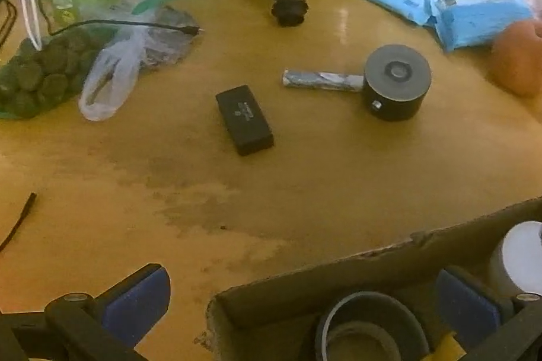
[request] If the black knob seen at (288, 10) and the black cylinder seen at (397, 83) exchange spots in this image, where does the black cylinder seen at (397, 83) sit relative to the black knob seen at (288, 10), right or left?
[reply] left
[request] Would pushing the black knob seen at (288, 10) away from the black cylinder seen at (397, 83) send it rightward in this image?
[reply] no
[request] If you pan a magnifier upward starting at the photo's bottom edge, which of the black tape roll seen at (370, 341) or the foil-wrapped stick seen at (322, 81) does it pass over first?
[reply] the black tape roll
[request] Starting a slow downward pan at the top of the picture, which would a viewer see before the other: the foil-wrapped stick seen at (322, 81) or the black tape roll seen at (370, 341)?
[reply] the foil-wrapped stick
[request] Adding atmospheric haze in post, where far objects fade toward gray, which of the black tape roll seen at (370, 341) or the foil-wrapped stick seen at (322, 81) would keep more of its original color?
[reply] the black tape roll
